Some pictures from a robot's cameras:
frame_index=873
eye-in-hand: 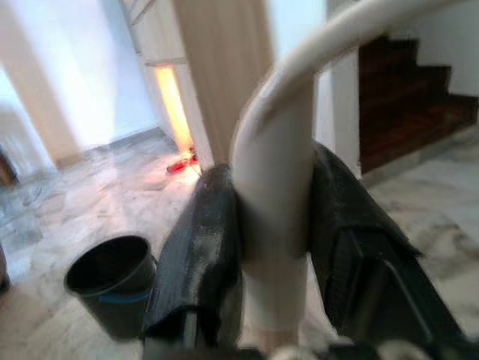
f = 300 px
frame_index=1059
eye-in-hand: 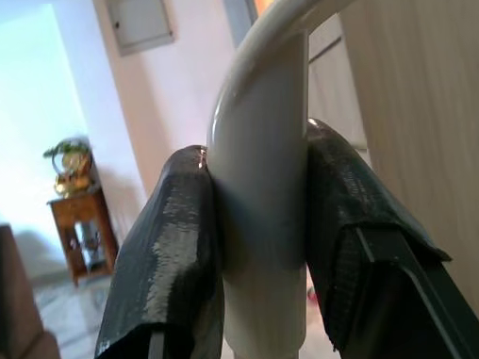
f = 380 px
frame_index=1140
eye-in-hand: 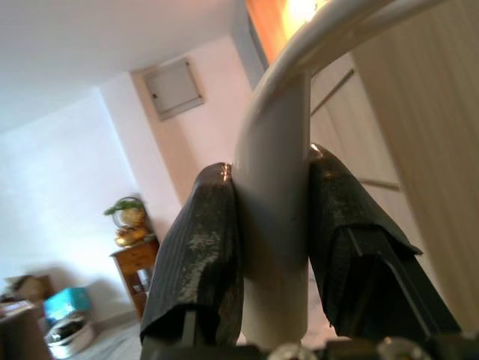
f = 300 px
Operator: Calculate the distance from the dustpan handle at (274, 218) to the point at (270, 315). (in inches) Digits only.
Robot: 1.2
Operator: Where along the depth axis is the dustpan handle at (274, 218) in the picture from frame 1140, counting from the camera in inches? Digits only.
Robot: 2.9
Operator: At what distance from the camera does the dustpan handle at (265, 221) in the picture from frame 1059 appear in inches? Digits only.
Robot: 3.1
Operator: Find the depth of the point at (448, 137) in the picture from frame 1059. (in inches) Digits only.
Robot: 39.3
